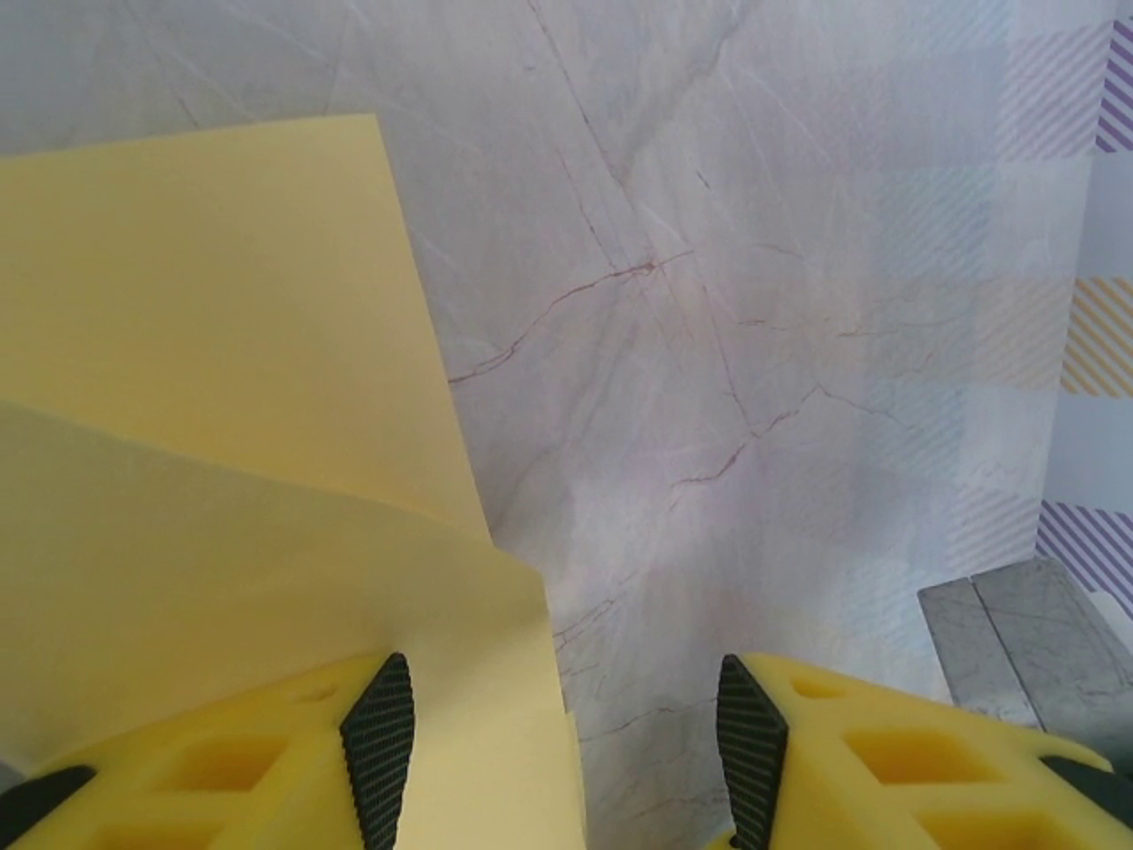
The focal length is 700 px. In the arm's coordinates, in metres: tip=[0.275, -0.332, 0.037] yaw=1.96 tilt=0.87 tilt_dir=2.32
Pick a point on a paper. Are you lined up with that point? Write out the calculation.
Paper: at (213, 443)
Going straight down, the gripper lands at: (464, 643)
Gap right in the image ≈ -0.034 m
Gap up in the image ≈ 0.036 m
Image right, in the arm's axes = (cos(yaw), sin(yaw)) = (cos(1.96), sin(1.96)) = (-0.379, 0.925)
Image up, in the arm's axes = (-sin(yaw), cos(yaw)) = (-0.925, -0.379)
Move = gap right × image right + gap up × image up = -0.034 × (-0.379, 0.925) + 0.036 × (-0.925, -0.379) = (-0.020, -0.045) m
Goal = tip + move = (0.275, -0.332) + (-0.020, -0.045) = (0.255, -0.377) m
Length of the move = √((-0.020)² + (-0.045)²) = 0.049 m
Lined up (within 0.02 m)? 0.049 ≥ 0.02, so no
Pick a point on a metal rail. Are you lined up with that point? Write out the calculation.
Metal rail: at (1036, 638)
Going straight down, the gripper lands at: (464, 643)
Gap right in the image ≈ 0.060 m
Gap up in the image ≈ -0.001 m
Image right, in the arm's axes = (cos(yaw), sin(yaw)) = (cos(1.96), sin(1.96)) = (-0.379, 0.925)
Image up, in the arm's axes = (-sin(yaw), cos(yaw)) = (-0.925, -0.379)
Move = gap right × image right + gap up × image up = 0.060 × (-0.379, 0.925) + (-0.001) × (-0.925, -0.379) = (-0.022, 0.056) m
Goal = tip + move = (0.275, -0.332) + (-0.022, 0.056) = (0.253, -0.276) m
Length of the move = √((-0.022)² + 0.056²) = 0.060 m
Lined up (within 0.02 m)? 0.060 ≥ 0.02, so no
